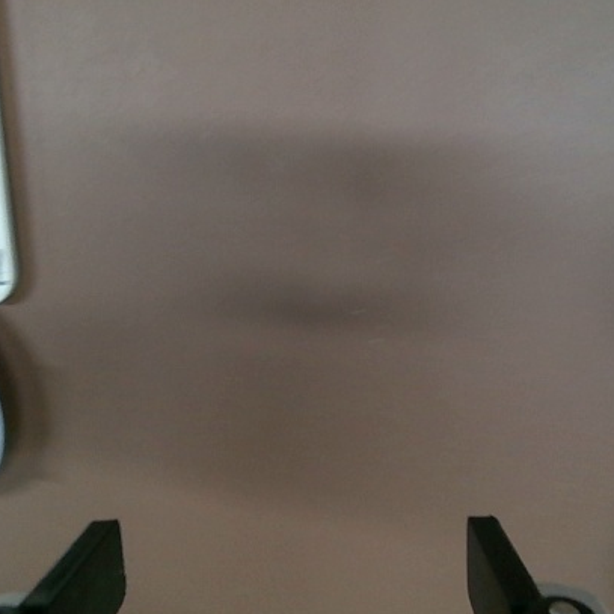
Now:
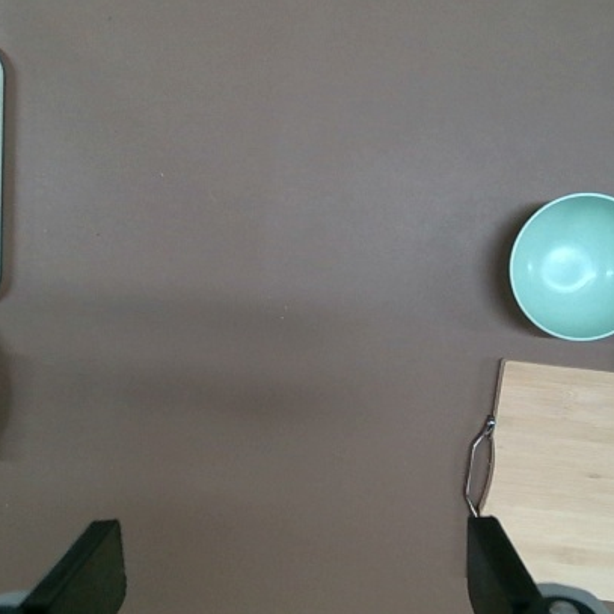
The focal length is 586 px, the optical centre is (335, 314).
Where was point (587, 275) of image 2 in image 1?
out of view
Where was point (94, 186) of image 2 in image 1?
[118, 153]
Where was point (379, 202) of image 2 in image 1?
[530, 177]
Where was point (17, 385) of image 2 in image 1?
[52, 401]
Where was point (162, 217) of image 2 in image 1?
[208, 198]
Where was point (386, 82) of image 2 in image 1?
out of view
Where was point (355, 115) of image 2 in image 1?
[498, 32]
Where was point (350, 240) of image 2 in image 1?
[481, 235]
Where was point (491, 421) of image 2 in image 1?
out of view
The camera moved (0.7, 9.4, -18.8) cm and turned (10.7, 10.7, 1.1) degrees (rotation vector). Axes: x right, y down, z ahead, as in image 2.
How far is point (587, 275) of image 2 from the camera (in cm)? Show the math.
Same point in image 1: out of view, so can't triangulate
Depth ≈ 56.5 cm
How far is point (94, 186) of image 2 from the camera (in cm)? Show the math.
Same point in image 1: (118, 153)
Lens distortion: small
With the camera's turn undone = (118, 153) rotated by (-10.7, -10.7, -1.1) degrees = (-10, 263)
Parallax in x = -10 − 94 = -104 px
Pixels from centre = -10 − 335 = -345 px
Depth = (focal length × move right − pixels from centre × move ahead) ÷ parallax = (586 × 0.7 − (-345) × (-18.8)) ÷ (-104) = (410.2 − 6486) ÷ (-104) = -6075.8 ÷ (-104) = 58.4 cm
